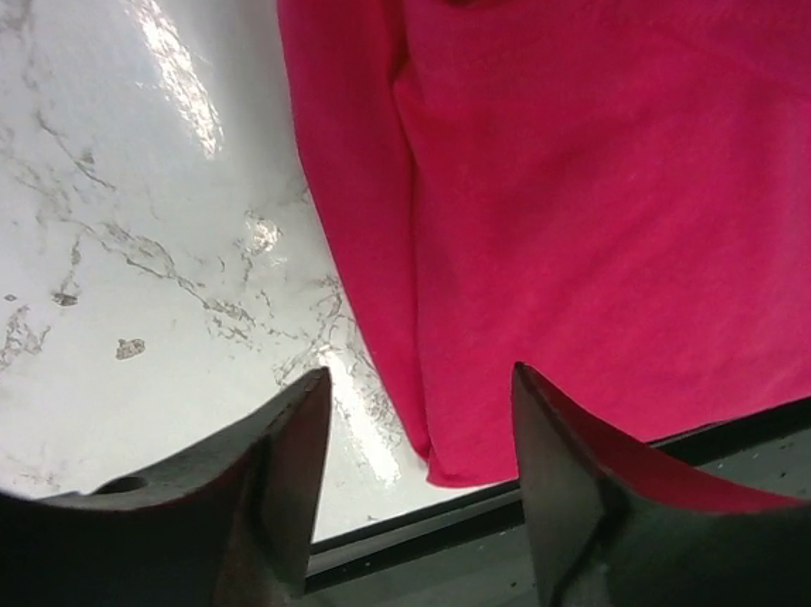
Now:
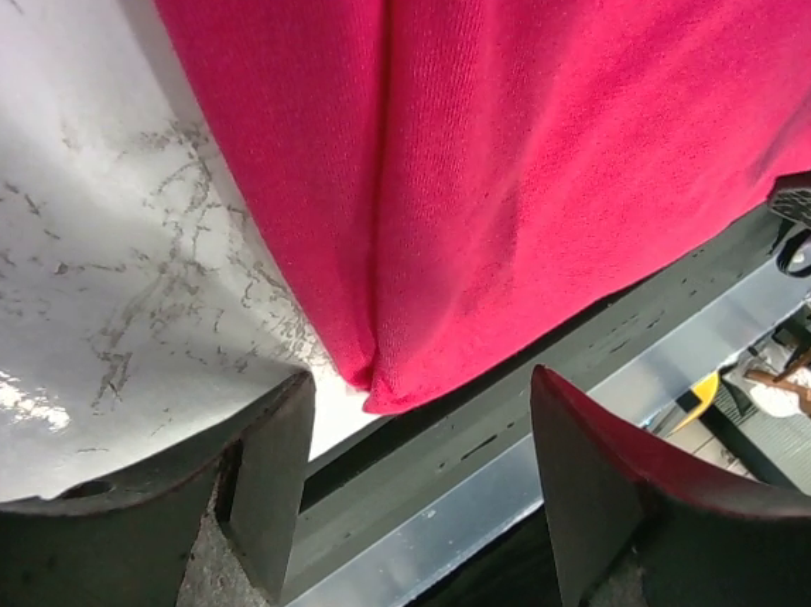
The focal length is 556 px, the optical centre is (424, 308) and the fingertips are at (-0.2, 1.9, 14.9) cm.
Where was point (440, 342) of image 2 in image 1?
[477, 434]
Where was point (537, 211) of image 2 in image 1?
[537, 356]
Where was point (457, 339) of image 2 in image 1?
[494, 436]
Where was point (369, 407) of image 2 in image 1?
[430, 478]
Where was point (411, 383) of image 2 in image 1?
[458, 463]
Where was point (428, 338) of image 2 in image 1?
[461, 426]
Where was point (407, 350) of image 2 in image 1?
[445, 431]
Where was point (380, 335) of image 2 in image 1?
[428, 417]
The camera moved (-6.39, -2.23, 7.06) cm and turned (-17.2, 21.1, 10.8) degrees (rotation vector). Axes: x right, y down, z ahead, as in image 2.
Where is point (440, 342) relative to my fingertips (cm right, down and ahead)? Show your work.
Match in image 1: (477, 434)
Lens distortion: small
Corrected for the turn = (477, 434) rotated by (17.2, -21.1, -10.8) degrees = (276, 273)
Shift in x = 276 - 440 = -164 px
Pixels from centre = 276 - 424 = -148 px
Depth = (focal length * move right - pixels from centre * move ahead) / shift = (556 * (-6.39) - (-148) * 7.06) / (-164) = (-3552.84 - (-1044.88)) / (-164) = -2507.96 / (-164) = 15.3 cm
Right of the camera = (x - centre x) * depth / focal length = (440 - 424) * 15.3 / 556 = 0.4 cm
Down from the camera = (y - centre y) * depth / focal length = (342 - 308) * 15.3 / 556 = 0.9 cm
From the fingertips = (right, down, depth) - fingertips = (0.4, 0.9, 15.3) - (-0.2, 1.9, 14.9) = (0.6, -1.0, 0.4) cm
Would the fingertips close on that exact spot? maybe
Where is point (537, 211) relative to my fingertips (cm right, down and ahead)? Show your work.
Match in image 1: (537, 356)
Lens distortion: small
Corrected for the turn = (537, 356) rotated by (17.2, -21.1, -10.8) degrees = (321, 184)
Shift in x = 321 - 537 = -216 px
Pixels from centre = 321 - 424 = -103 px
Depth = (focal length * move right - pixels from centre * move ahead) / shift = (556 * (-6.39) - (-103) * 7.06) / (-216) = (-3552.84 - (-727.18)) / (-216) = -2825.66 / (-216) = 13.1 cm
Right of the camera = (x - centre x) * depth / focal length = (537 - 424) * 13.1 / 556 = 2.7 cm
Down from the camera = (y - centre y) * depth / focal length = (211 - 308) * 13.1 / 556 = -2.3 cm
From the fingertips = (right, down, depth) - fingertips = (2.7, -2.3, 13.1) - (-0.2, 1.9, 14.9) = (2.9, -4.2, -1.8) cm
Would the fingertips close on that exact spot? no
